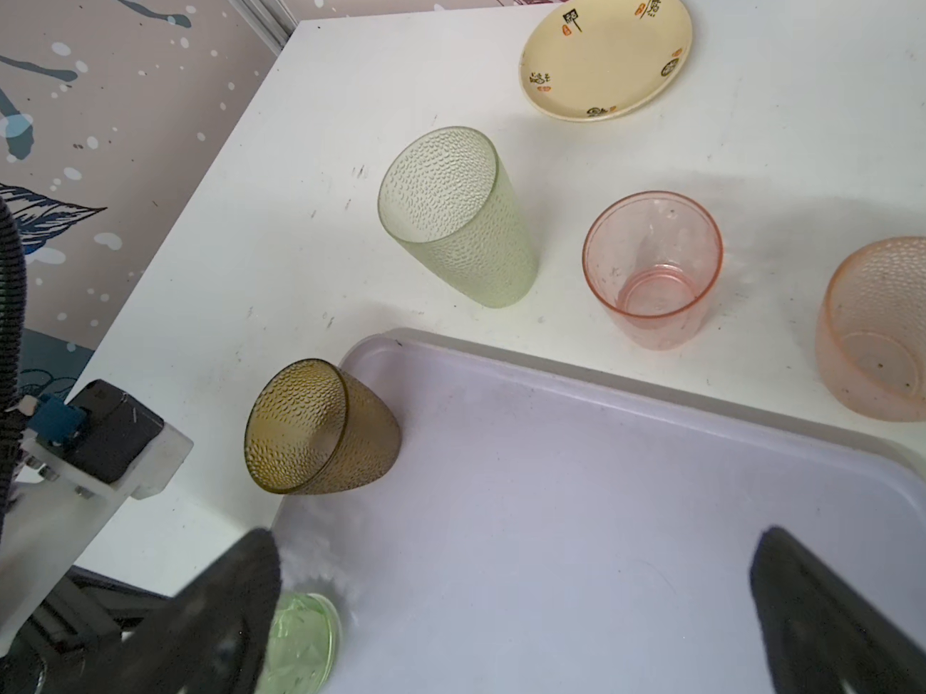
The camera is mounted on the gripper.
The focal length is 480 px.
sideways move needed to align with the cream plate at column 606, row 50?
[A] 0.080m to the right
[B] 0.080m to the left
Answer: A
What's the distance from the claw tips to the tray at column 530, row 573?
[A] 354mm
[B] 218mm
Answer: B
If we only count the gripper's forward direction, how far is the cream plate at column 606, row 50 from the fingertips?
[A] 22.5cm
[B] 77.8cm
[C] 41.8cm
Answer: C
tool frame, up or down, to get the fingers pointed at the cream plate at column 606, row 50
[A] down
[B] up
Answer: B
